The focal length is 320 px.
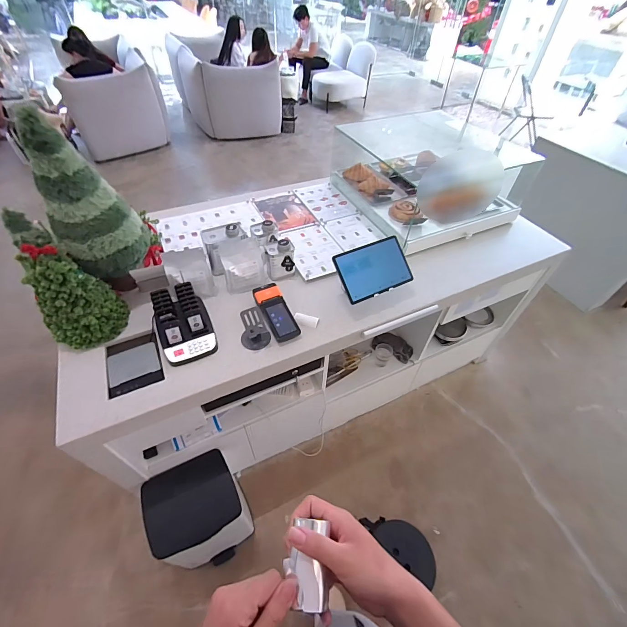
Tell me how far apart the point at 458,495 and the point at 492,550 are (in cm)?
19.6

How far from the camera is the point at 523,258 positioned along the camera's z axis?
48.83 inches

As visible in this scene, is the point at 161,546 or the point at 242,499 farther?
the point at 242,499

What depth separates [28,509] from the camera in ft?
4.10

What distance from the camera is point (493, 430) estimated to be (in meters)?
1.42

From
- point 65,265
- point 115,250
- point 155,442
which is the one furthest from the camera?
point 155,442

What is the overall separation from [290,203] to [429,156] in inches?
28.02

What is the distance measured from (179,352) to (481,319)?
127.5cm

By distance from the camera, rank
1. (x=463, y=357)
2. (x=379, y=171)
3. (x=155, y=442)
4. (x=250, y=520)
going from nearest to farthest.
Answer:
(x=155, y=442) < (x=250, y=520) < (x=379, y=171) < (x=463, y=357)

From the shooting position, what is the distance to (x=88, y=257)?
33.61 inches

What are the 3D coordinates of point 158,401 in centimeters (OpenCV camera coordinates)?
(-40.4, 22.8, 83.9)

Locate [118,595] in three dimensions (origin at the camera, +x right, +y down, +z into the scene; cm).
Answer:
(-65.6, 94.8, 108.3)

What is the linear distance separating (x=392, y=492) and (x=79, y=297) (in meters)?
1.30

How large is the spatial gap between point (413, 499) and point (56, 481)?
1451 mm

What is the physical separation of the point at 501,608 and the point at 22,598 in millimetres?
1592

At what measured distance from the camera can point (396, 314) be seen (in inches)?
39.91

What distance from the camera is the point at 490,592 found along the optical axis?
108.3 centimetres

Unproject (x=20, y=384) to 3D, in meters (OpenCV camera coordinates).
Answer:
(-1.316, 0.321, 1.450)

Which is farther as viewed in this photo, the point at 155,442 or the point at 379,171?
the point at 379,171

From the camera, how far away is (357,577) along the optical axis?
33.5 centimetres

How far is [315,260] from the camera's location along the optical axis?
1.16 m

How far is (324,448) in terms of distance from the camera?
1428mm

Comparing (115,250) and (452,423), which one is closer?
(115,250)
